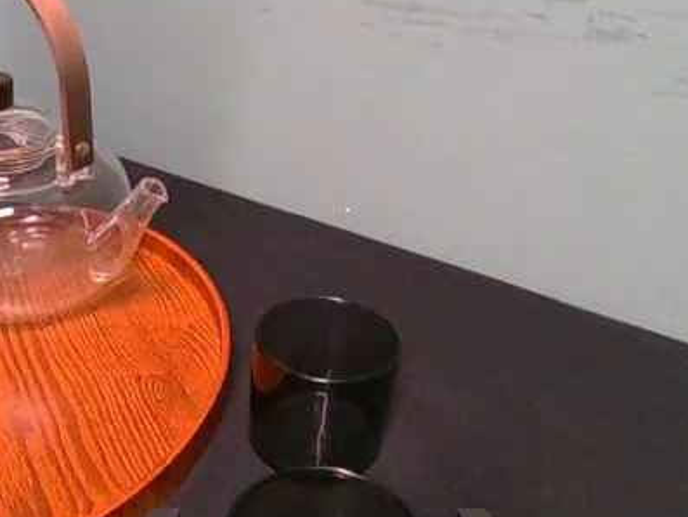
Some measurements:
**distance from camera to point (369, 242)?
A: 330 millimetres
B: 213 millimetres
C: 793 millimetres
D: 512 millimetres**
D

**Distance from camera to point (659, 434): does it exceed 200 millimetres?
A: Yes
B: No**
A

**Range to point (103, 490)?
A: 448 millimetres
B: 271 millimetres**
B

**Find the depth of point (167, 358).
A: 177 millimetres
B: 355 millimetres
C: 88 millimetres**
B

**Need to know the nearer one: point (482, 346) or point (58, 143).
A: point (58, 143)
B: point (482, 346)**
A

